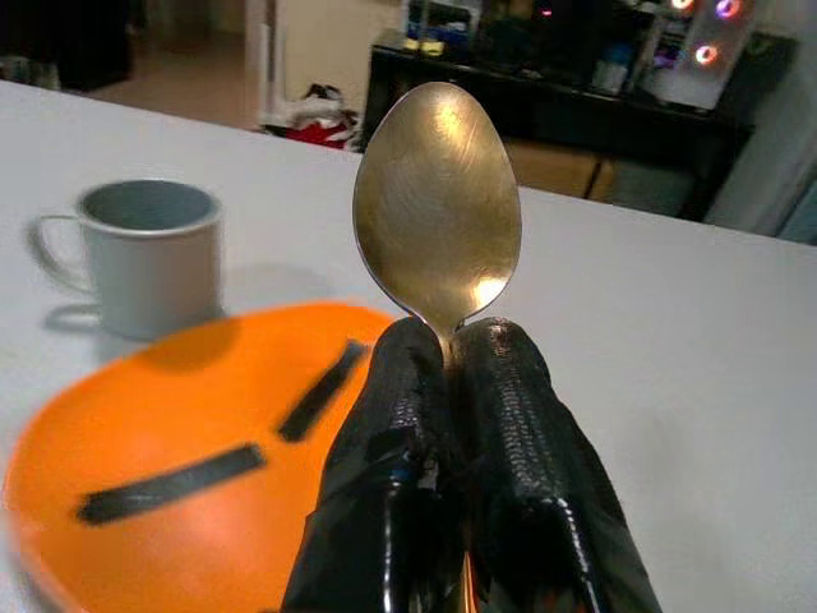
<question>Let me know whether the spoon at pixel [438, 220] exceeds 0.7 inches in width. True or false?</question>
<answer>True.</answer>
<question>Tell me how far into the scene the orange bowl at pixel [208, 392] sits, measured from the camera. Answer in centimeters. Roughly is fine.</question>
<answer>In this image, the depth of the orange bowl at pixel [208, 392] is roughly 29 centimeters.</answer>
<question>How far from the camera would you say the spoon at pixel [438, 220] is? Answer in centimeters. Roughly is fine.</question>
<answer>In camera coordinates, the spoon at pixel [438, 220] has a depth of 12 centimeters.</answer>
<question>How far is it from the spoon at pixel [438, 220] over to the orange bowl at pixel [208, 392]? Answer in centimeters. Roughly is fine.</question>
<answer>The orange bowl at pixel [208, 392] lies at a distance from the spoon at pixel [438, 220] of about 22 centimeters.</answer>
